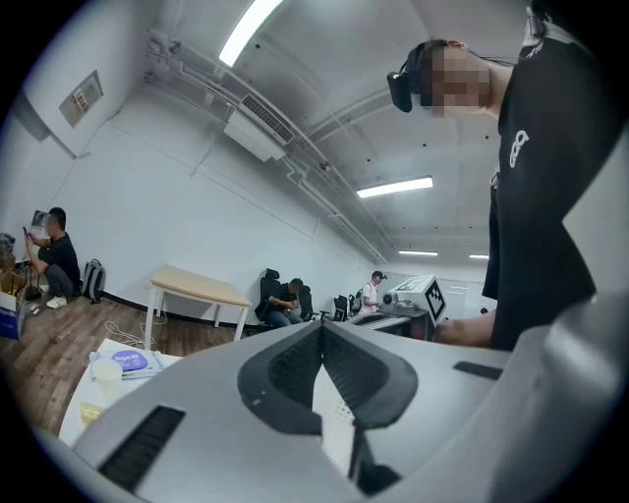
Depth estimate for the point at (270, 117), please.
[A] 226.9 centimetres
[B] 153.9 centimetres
B
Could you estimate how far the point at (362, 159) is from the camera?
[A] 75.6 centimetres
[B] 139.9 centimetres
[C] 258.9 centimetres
C
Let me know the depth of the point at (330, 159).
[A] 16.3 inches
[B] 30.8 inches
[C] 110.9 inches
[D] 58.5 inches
C
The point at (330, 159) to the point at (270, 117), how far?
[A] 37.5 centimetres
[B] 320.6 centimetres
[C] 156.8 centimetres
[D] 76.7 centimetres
C
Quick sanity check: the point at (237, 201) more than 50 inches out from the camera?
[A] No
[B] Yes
B
